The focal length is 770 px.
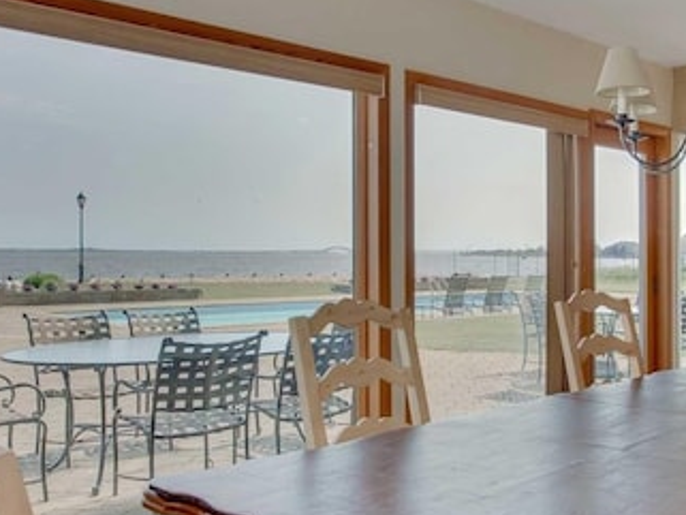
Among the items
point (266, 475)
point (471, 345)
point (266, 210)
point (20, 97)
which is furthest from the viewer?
point (471, 345)

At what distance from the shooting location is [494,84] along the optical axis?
388 centimetres

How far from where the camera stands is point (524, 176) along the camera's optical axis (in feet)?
14.1

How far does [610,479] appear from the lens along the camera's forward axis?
147 centimetres

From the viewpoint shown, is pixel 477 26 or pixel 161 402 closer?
pixel 161 402

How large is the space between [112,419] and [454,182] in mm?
1935

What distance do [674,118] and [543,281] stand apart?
5.18 ft

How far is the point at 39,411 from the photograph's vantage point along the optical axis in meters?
2.96

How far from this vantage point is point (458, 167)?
3.94m

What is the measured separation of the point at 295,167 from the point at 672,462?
2.22 m

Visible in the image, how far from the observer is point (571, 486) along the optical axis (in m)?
1.44

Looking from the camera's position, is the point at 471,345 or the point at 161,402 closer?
the point at 161,402

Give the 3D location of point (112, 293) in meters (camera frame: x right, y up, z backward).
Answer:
(-0.83, -0.13, -2.97)

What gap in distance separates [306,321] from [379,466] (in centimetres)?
57

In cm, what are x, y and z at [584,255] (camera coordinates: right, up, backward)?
(144, 1, -442)

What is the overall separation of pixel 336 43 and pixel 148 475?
1939mm

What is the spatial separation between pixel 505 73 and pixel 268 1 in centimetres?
142

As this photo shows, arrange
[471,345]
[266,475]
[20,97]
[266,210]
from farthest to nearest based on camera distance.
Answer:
[471,345], [266,210], [20,97], [266,475]

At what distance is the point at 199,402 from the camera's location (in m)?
3.24

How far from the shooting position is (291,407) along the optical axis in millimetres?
3489

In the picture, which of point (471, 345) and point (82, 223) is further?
point (471, 345)

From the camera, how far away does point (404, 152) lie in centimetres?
353

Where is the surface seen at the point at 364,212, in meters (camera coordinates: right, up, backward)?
(0.10, 0.20, -3.48)
